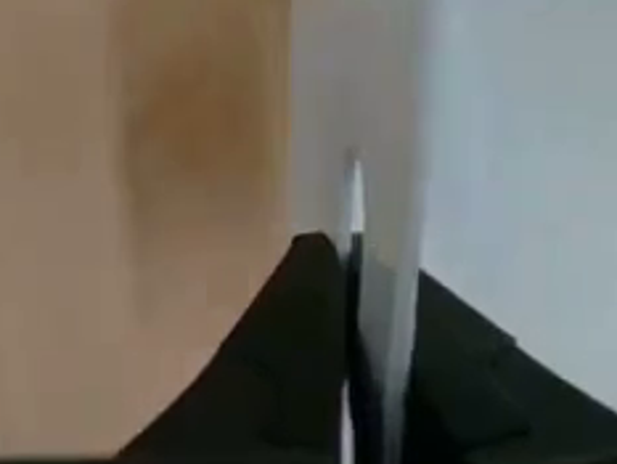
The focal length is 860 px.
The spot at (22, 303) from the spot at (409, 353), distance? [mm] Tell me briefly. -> Around 217 mm, point to point.
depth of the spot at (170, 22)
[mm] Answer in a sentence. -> The depth is 262 mm.
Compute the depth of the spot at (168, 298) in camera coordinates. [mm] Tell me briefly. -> Close to 285 mm.
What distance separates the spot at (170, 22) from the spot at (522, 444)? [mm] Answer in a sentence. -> That's roughly 221 mm.
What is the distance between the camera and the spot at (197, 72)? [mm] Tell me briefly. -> Roughly 269 mm from the viewpoint.
